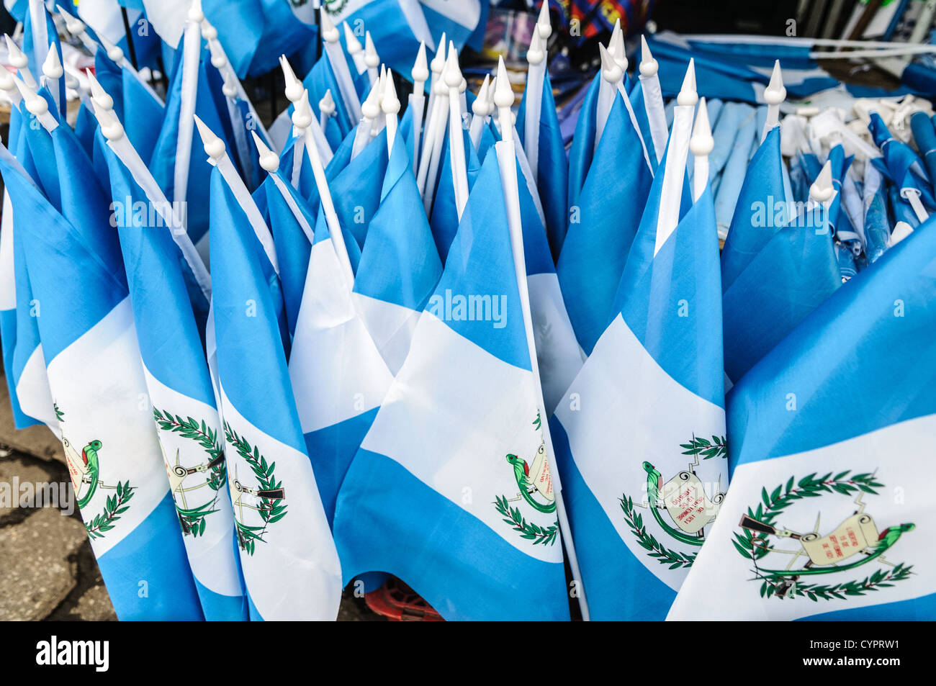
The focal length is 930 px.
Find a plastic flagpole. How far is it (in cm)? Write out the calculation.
Position in the image: (518, 248)
Edges: (499, 61), (583, 617)
Size in the image = sqrt((583 - 499)**2 + (617 - 61)**2) = 562 px
Actual size ~ 43.9 cm
Depth = focal length * actual size / size in the image = 930 * 43.9 / 562 = 72.6 cm
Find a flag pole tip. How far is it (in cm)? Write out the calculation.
Position in the image: (702, 133)
Edges: (701, 156), (703, 97)
Size in the image = sqrt((703 - 701)**2 + (156 - 97)**2) = 59 px
Actual size ~ 4.3 cm
Depth = focal length * actual size / size in the image = 930 * 4.3 / 59 = 67.8 cm
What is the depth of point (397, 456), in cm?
80.7
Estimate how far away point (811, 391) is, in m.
0.655
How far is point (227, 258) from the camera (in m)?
0.724
